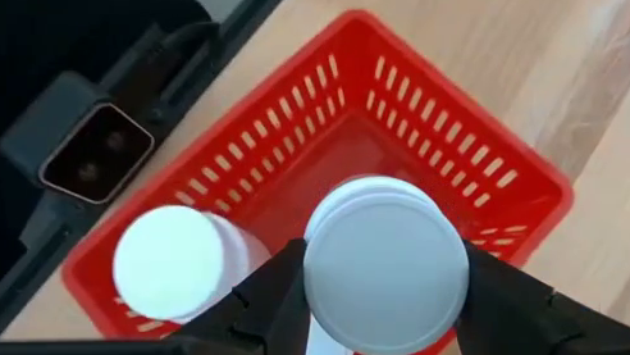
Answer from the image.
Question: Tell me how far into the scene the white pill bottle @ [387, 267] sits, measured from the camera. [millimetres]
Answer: 86 mm

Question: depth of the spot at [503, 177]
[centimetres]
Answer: 16.8 cm

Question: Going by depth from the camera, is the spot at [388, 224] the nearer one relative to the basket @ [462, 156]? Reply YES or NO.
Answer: YES

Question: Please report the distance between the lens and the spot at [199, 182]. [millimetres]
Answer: 177 mm

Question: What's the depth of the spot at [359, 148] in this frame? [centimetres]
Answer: 21.5 cm

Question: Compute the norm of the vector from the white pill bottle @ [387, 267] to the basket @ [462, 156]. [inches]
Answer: 4.3 in

